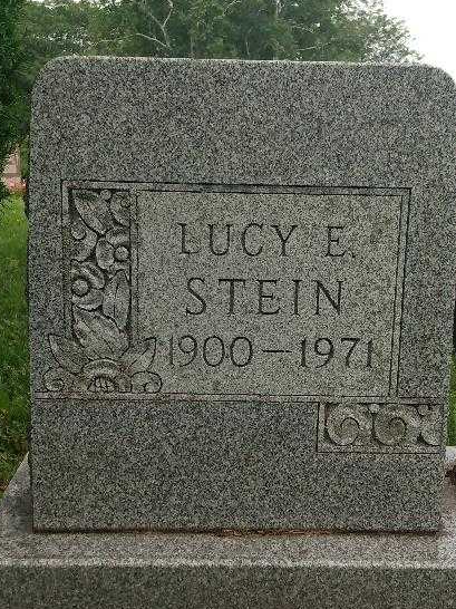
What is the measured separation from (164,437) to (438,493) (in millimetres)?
823

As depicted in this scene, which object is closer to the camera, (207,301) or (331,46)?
(207,301)

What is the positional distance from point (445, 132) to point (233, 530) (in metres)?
1.27

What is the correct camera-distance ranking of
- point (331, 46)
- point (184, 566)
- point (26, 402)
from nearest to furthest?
point (184, 566) → point (26, 402) → point (331, 46)

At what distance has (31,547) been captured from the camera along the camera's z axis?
232 centimetres

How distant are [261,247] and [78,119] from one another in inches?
23.3

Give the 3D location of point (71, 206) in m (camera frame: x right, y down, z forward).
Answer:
(-0.42, -0.26, 2.25)

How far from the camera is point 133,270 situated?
230cm

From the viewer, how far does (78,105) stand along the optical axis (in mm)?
2206

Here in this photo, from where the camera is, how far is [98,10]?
36.5m

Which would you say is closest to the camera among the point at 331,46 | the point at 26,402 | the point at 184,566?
the point at 184,566

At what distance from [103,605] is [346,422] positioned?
85 centimetres

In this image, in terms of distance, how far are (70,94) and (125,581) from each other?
4.30 feet

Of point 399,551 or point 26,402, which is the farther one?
point 26,402

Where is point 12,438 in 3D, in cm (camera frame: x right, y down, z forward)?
(-112, 70, 433)

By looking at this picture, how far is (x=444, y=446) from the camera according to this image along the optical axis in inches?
95.3

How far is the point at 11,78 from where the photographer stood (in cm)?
467

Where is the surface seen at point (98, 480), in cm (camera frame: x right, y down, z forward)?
(-37, 51, 238)

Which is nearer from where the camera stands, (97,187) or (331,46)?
(97,187)

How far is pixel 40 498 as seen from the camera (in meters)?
2.38

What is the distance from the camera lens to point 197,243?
7.52 ft

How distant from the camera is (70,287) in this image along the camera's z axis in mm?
2286

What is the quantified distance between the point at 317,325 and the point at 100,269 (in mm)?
622
